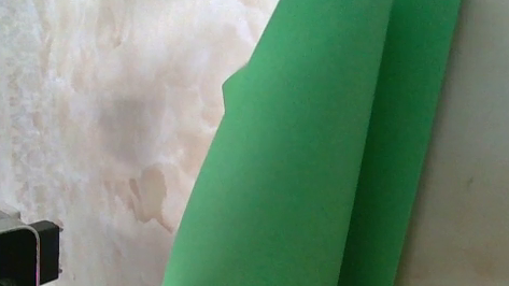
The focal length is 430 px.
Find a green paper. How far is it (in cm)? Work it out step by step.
Pixel: (249, 285)
Endpoints: (201, 169), (353, 199)
Apparent span = sqrt((353 - 201)^2 + (199 - 169)^2) = 155 px
True span ≈ 3.2 cm
Depth = focal length * true span / apparent span = 430 * 3.2 / 155 = 8.9 cm
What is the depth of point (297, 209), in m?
0.079
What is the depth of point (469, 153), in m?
0.077
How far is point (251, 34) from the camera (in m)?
0.123
